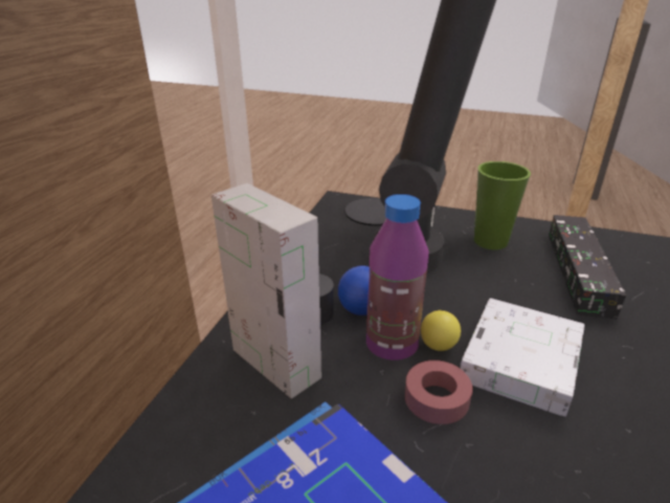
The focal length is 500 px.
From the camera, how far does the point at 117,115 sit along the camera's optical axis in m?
0.808

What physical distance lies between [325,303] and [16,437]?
0.516 metres

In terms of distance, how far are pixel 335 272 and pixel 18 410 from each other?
1.608 feet

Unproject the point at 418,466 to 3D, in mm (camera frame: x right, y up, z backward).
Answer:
(66, -171, -389)

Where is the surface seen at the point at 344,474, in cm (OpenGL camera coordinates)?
(0.7, -15.4, -34.1)

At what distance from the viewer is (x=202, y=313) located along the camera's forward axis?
2098mm

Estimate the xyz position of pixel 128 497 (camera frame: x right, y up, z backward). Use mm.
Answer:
(-153, -182, -371)

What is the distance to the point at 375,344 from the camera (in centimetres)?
49.4

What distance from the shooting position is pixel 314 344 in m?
0.445

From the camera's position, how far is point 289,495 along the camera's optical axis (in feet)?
1.077

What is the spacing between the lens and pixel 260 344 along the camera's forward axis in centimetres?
45.7

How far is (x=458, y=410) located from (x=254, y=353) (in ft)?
0.631

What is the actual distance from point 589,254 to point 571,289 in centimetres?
5.7

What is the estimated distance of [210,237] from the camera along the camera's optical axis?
2660mm

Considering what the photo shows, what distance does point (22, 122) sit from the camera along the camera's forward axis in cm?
65.2

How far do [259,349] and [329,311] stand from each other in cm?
10.4

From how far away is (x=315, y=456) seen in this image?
1.161ft
